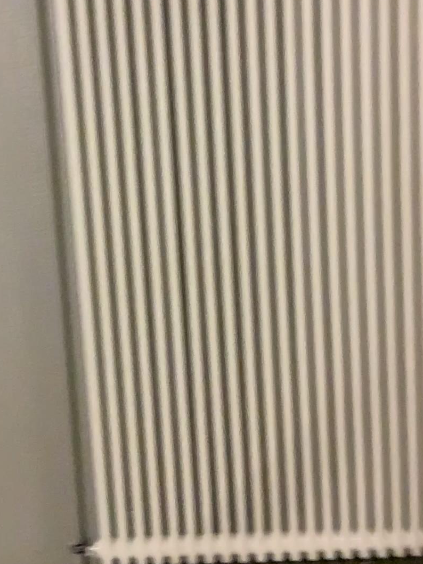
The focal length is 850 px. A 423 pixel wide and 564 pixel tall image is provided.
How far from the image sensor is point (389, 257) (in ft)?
7.15

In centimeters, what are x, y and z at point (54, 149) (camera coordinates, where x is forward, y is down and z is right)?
(218, -35, -41)

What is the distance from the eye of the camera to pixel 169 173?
210cm

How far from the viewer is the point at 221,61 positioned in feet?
6.71

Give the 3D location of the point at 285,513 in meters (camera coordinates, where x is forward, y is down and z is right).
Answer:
(2.33, 0.61, 0.19)

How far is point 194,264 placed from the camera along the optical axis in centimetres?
222

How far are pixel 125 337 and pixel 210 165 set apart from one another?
0.50m

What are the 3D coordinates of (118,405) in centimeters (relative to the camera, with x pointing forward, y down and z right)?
(229, 32, -25)

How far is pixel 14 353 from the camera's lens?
91.7 inches

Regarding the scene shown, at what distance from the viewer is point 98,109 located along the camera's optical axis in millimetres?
2043

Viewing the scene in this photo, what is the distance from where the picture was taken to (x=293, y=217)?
216 cm

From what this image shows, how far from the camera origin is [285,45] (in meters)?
2.02

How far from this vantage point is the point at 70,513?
2.46 m

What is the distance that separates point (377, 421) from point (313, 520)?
32 cm
